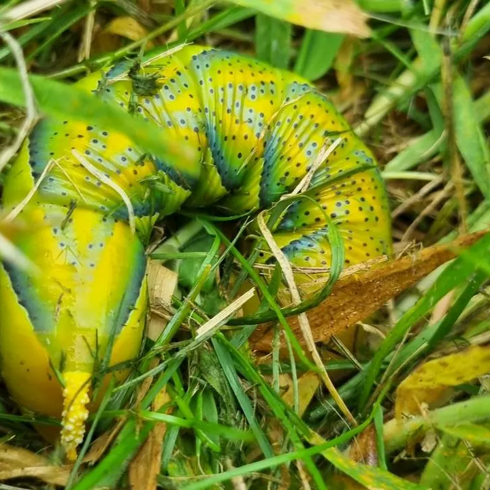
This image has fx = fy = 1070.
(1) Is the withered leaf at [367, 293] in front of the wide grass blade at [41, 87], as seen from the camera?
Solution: No.
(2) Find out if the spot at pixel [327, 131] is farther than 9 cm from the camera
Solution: Yes.
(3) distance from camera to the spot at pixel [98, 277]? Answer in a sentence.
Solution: I'd say 15.8 cm.
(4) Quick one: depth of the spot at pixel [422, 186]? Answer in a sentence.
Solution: Its depth is about 20.2 cm.
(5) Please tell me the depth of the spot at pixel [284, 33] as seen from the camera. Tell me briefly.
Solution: 20.5 cm.
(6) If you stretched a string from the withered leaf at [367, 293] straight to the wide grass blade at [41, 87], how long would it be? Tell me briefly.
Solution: About 6.2 cm.
